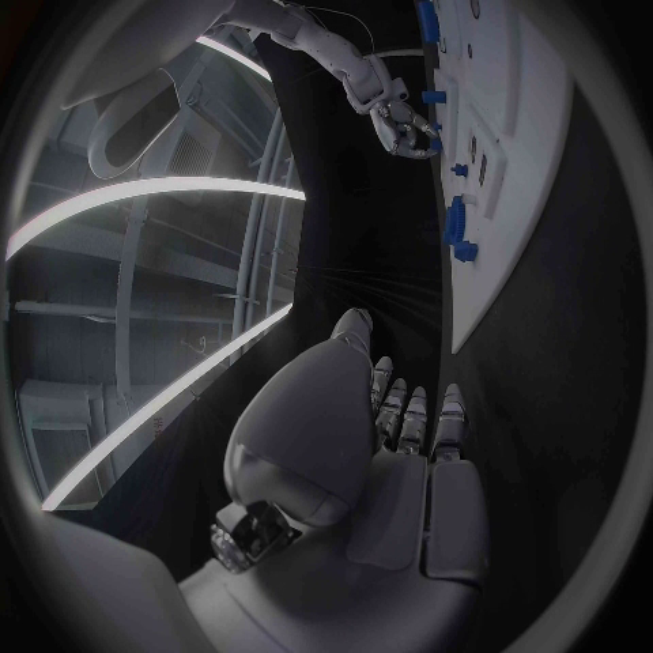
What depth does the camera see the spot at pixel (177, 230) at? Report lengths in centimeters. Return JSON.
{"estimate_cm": 162}
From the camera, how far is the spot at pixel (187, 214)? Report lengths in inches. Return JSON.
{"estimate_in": 66}
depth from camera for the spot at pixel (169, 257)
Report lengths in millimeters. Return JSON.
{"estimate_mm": 1487}
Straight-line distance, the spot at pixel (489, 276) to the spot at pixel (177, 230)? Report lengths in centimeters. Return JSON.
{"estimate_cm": 256}
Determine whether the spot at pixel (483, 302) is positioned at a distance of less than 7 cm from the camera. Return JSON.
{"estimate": false}
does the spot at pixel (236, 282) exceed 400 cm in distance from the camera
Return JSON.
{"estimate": false}
